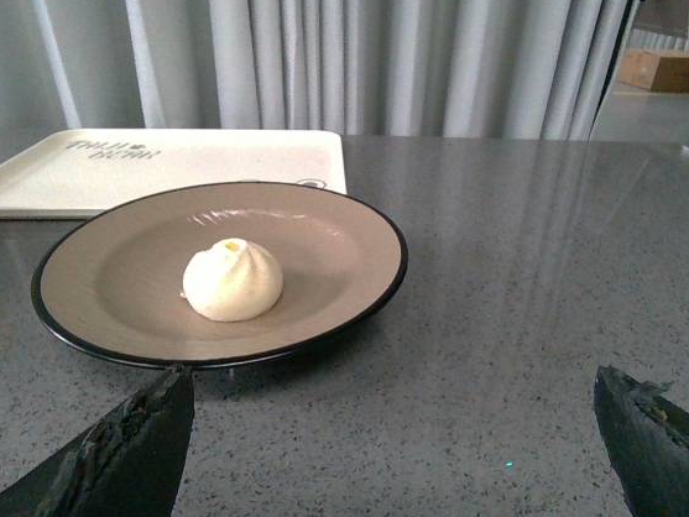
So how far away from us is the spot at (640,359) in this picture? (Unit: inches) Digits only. 11.7
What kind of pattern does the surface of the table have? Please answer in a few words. Fine grey speckles
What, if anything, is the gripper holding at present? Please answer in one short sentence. The gripper is not holding anything.
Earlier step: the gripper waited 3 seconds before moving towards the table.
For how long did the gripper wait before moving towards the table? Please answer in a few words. 3 seconds
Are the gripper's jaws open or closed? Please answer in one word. Open
